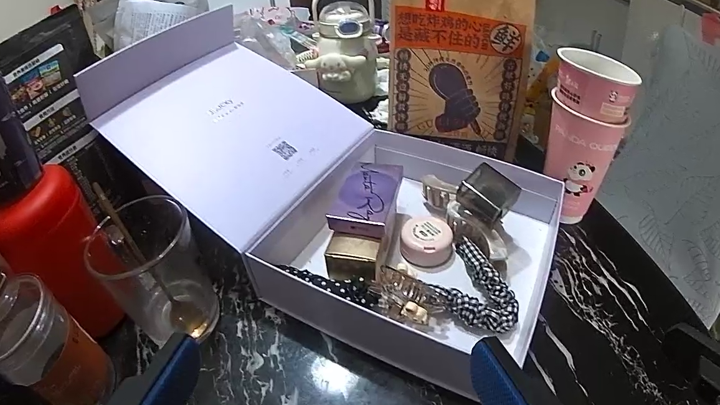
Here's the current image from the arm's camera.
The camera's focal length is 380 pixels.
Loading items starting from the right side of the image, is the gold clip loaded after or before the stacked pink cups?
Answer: after
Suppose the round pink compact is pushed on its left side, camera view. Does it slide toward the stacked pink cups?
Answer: yes
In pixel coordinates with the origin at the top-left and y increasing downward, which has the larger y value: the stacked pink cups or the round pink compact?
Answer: the round pink compact
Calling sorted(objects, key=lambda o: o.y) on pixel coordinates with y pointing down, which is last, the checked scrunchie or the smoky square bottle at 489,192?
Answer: the checked scrunchie
